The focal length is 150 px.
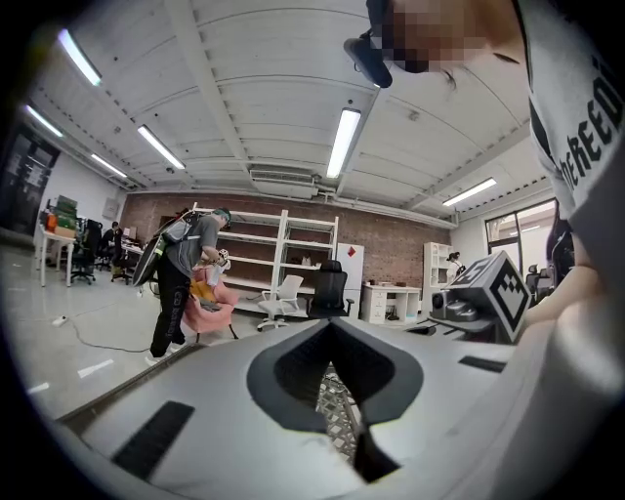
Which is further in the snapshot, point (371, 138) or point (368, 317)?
point (368, 317)

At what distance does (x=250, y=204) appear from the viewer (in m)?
2.953

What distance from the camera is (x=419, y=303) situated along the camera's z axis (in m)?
3.012

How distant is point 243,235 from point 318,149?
1.819 metres

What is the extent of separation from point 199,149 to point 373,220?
3746 mm

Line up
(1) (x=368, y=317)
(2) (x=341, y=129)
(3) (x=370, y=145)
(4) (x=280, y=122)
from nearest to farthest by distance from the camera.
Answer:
(2) (x=341, y=129), (4) (x=280, y=122), (3) (x=370, y=145), (1) (x=368, y=317)

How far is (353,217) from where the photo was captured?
318.6 centimetres

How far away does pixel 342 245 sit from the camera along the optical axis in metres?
2.523

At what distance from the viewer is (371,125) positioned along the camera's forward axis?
1326 mm

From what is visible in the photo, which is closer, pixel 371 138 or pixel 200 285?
pixel 200 285

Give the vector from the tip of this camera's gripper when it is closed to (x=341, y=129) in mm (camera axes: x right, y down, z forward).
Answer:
(228, -1275, 1162)

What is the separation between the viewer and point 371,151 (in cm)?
186.0

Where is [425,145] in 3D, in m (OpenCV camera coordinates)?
(1.453, -1.380, 1.497)

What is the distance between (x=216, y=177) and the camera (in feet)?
8.837

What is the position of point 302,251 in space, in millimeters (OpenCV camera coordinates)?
(-312, 83, 2806)

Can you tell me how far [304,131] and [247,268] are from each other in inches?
97.77

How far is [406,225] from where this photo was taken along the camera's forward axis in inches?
131.33

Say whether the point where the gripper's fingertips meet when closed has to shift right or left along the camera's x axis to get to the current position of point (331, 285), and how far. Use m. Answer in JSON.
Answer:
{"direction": "right", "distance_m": 0.172}

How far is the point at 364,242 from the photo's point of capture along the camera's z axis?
314.0 cm

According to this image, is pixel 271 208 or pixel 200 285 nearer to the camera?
pixel 200 285

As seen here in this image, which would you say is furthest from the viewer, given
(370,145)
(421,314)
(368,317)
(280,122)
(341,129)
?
(421,314)

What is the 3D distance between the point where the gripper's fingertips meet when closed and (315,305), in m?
1.990

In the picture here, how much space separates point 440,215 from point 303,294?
164.01 inches

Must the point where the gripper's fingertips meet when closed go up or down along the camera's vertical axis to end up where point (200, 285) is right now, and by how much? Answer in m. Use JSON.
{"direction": "down", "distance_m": 0.365}

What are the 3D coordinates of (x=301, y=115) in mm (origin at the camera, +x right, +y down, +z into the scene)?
(-203, -1550, 1381)

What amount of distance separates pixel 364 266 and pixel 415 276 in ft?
4.646

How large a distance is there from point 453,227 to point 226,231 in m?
5.715
